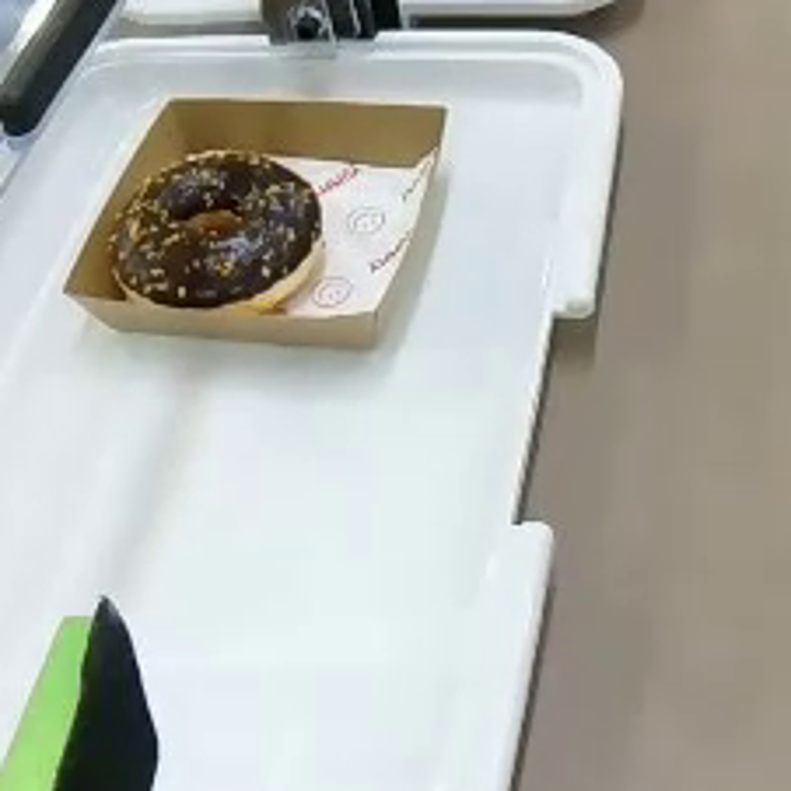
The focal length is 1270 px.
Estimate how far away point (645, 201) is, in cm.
55.3
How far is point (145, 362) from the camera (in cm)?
52.5
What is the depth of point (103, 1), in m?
0.374
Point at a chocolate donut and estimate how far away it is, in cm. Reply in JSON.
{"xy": [218, 232], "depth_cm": 53.4}
